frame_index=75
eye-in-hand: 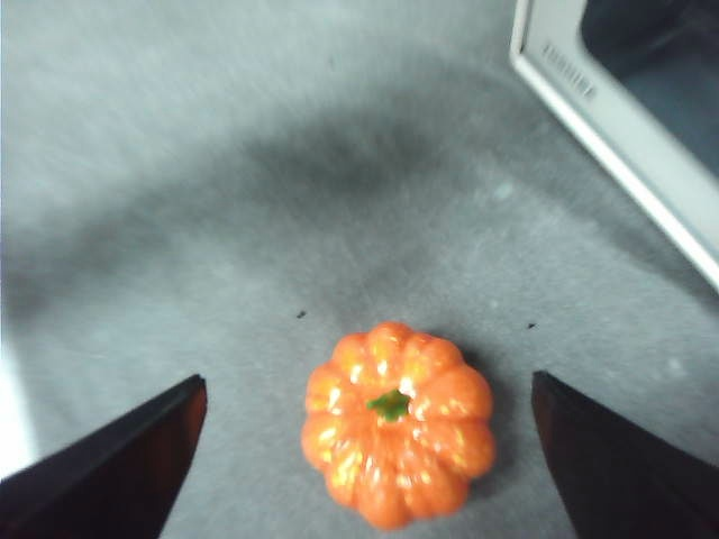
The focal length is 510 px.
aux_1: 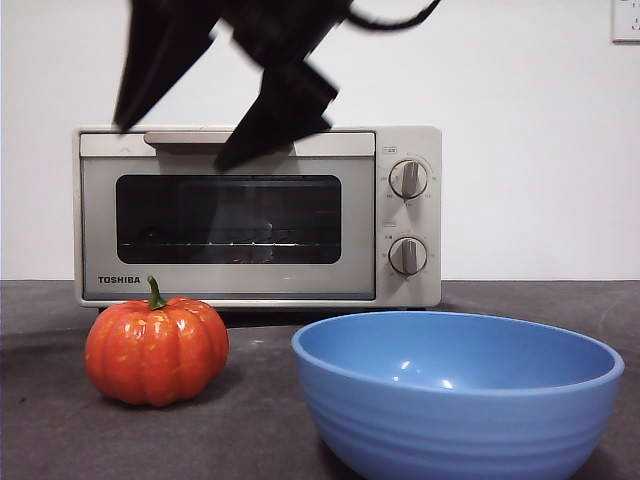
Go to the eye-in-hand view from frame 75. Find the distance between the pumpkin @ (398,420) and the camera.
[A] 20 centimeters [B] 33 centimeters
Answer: A
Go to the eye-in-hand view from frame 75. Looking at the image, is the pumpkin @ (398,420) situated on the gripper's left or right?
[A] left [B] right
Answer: B
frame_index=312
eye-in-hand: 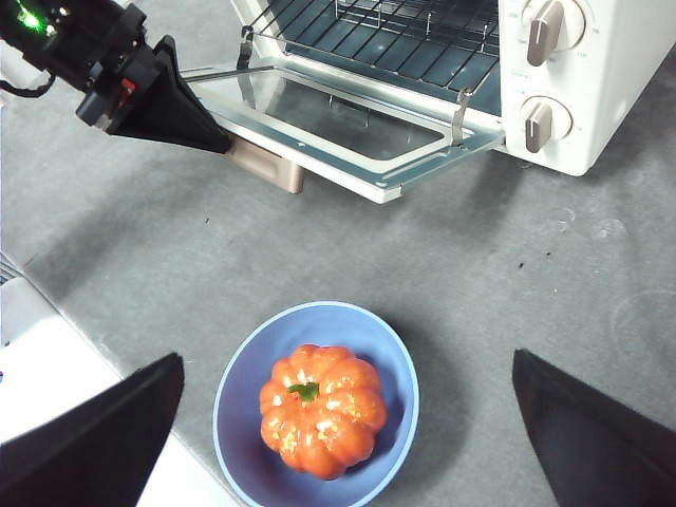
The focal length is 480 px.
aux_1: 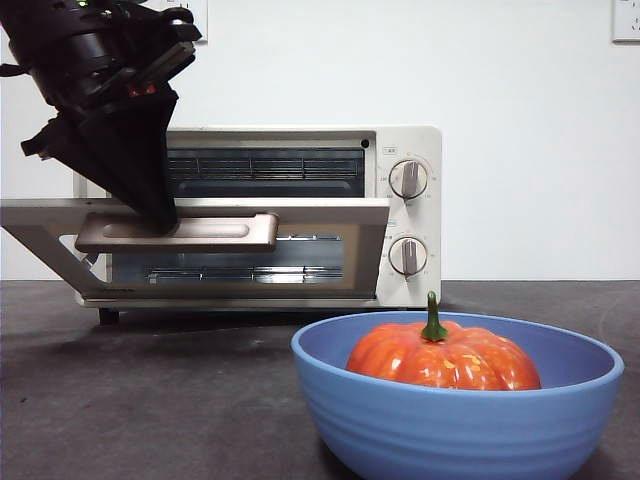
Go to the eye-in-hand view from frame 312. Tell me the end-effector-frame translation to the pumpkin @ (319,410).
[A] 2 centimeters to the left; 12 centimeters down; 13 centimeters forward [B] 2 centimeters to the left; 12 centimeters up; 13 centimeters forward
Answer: A
